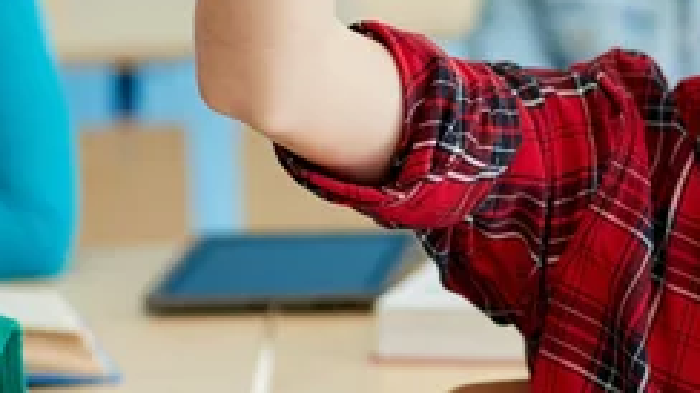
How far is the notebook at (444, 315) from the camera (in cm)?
226.6
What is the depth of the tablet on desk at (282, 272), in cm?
259.0
